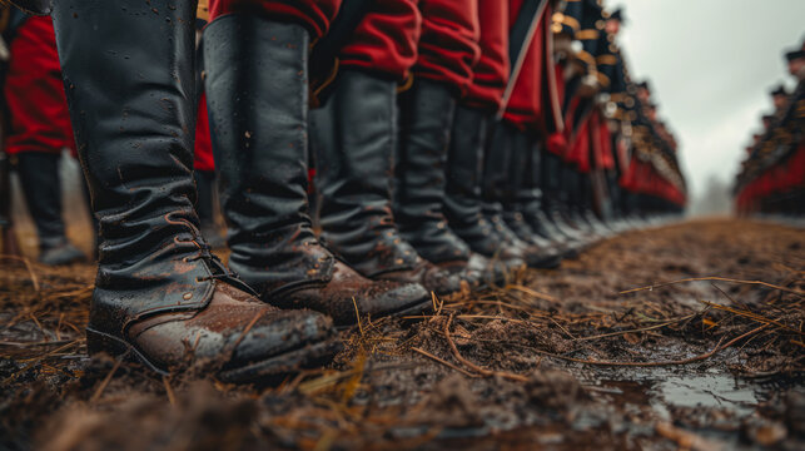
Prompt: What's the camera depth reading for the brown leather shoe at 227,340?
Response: 44.3 cm

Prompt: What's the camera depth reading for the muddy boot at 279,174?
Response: 63.6 cm

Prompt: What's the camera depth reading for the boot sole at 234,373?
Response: 43.2 cm

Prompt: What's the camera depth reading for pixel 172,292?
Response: 49.7 cm

